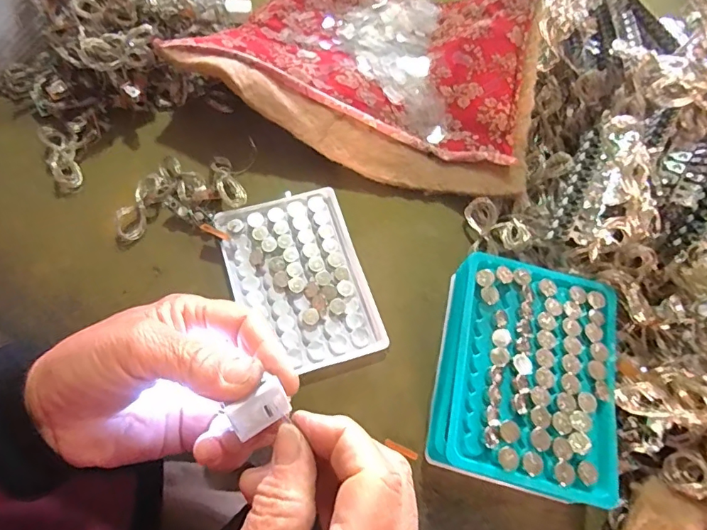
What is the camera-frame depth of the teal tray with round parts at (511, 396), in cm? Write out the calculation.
Edge pixels: (524, 263), (524, 492)
Physical size across the line of sight ≈ 14.5 cm
Size in pixels = 492 − 263 = 229 px
Focal length ≈ 470 px
Depth = focal length × physical size ÷ size in pixels = 470 × 14.5 ÷ 229 = 29.8 cm
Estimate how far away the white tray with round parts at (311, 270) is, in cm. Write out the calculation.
Edge pixels: (266, 201), (327, 367)
Physical size across the line of sight ≈ 12.7 cm
Size in pixels = √((327 − 266)² + (367 − 201)²) = 177 px
Depth = focal length × physical size ÷ size in pixels = 470 × 12.7 ÷ 177 = 33.7 cm
